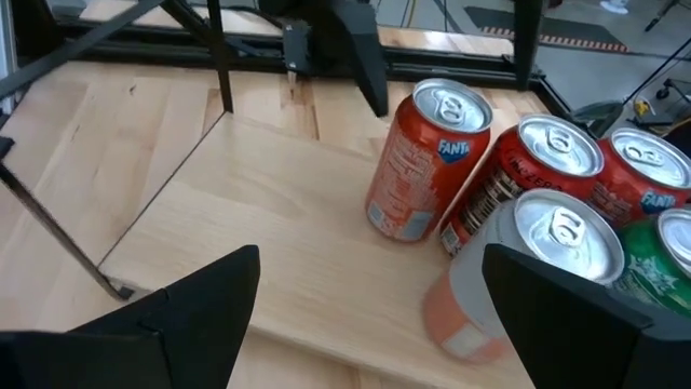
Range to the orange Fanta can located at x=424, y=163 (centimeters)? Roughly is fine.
23 centimeters
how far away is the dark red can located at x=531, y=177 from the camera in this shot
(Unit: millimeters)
215 millimeters
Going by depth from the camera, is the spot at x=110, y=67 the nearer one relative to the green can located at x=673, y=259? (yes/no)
No
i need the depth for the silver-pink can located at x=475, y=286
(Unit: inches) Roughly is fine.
8 inches
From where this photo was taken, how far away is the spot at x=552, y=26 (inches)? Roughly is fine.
110 inches
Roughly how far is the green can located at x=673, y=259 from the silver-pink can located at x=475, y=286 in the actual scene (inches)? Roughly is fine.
4 inches
